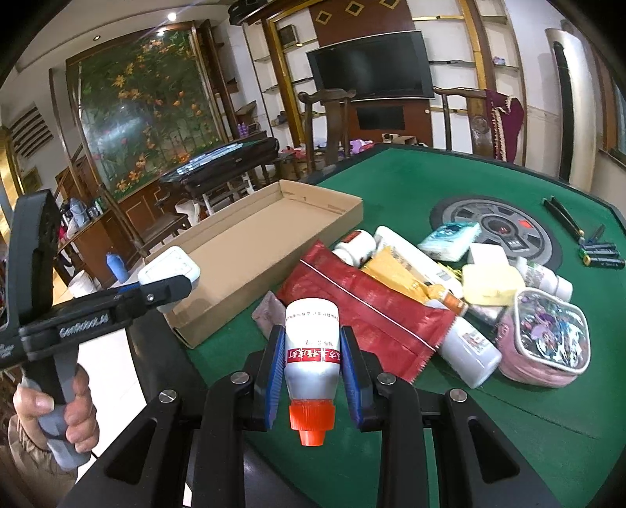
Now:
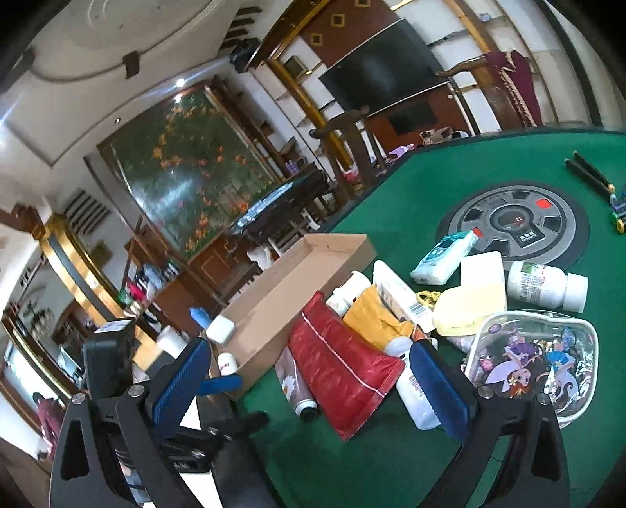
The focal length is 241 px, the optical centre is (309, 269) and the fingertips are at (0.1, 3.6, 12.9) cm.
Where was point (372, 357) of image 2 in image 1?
[423, 312]
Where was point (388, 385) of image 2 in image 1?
[436, 341]
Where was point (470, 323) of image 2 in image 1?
[496, 294]
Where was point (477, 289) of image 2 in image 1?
[498, 268]
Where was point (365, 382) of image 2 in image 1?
[418, 336]
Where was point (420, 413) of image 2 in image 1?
[475, 369]
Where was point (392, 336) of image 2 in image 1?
[422, 297]
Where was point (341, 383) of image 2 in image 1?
[385, 336]
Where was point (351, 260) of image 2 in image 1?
[343, 218]
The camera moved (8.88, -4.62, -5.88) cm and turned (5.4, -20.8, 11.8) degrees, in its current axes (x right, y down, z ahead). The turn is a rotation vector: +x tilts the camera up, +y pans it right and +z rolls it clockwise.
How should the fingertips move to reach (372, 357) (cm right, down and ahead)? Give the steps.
In image 1: (423, 312)
Lens distortion: small
Corrected for the turn = (423, 312) rotated by (-5.4, 20.8, -11.8) degrees = (576, 310)
Disparity in x = 576 - 372 = 204 px
Pixels from centre = 576 - 309 = 267 px
Depth = (focal length * move right - pixels from centre * move ahead) / disparity = (241 * 8.88 - 267 * (-5.88)) / 204 = (2140.08 - (-1569.96)) / 204 = 3710.04 / 204 = 18.2 cm
Right of the camera ≈ 5.1 cm
Down from the camera ≈ 7.2 cm
From the fingertips = (right, down, depth) - fingertips = (5.1, 7.2, 18.2) - (0.1, 3.6, 12.9) = (5.0, 3.6, 5.3) cm
Between the fingers? no
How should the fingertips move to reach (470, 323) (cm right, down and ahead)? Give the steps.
In image 1: (496, 294)
Lens distortion: too large to triangulate
Estimated depth ≈ 15.2 cm
Right of the camera ≈ 12.3 cm
Down from the camera ≈ 4.1 cm
From the fingertips = (right, down, depth) - fingertips = (12.3, 4.1, 15.2) - (0.1, 3.6, 12.9) = (12.2, 0.5, 2.3) cm
Between the fingers? no
